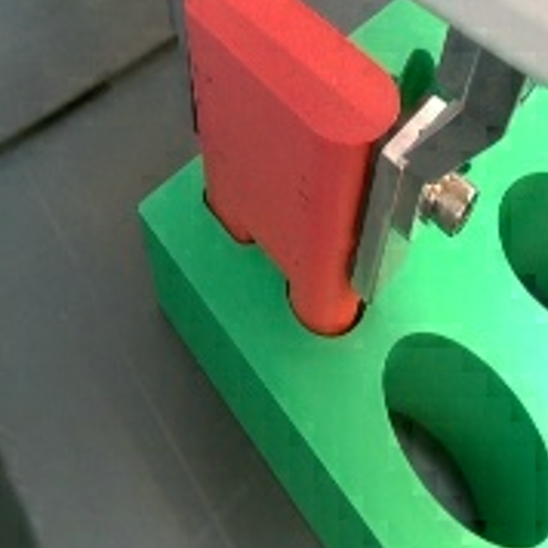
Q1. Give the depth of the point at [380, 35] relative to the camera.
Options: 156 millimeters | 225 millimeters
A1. 225 millimeters

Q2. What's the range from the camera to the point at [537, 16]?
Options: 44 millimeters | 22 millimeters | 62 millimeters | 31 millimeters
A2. 62 millimeters

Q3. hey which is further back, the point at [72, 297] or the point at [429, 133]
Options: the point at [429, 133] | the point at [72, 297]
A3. the point at [72, 297]

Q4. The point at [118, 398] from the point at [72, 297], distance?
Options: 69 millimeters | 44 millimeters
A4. 44 millimeters

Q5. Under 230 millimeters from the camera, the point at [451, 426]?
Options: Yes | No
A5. Yes

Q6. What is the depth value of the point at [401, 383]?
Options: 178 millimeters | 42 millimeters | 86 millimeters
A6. 178 millimeters

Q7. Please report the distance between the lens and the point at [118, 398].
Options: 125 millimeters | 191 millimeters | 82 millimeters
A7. 191 millimeters

